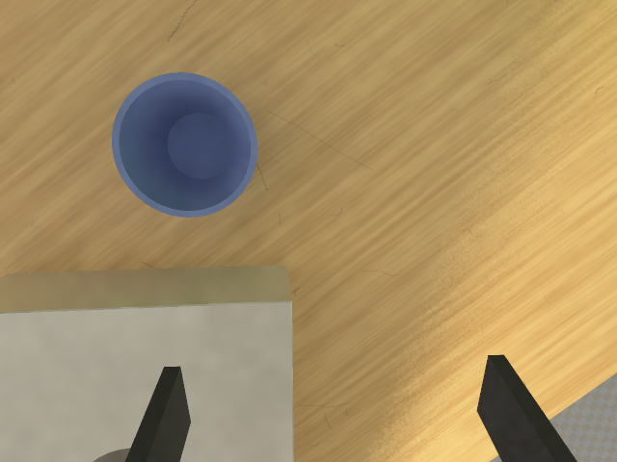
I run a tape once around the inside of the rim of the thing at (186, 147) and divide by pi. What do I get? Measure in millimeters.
48 mm
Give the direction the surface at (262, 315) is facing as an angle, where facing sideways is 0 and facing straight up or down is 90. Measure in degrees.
90°
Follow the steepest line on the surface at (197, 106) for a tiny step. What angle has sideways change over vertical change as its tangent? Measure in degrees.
15°
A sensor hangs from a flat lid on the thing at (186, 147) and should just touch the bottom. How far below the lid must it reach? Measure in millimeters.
35 mm
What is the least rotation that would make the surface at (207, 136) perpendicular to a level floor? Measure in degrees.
90°
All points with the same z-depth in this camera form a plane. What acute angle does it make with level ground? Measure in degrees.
14°
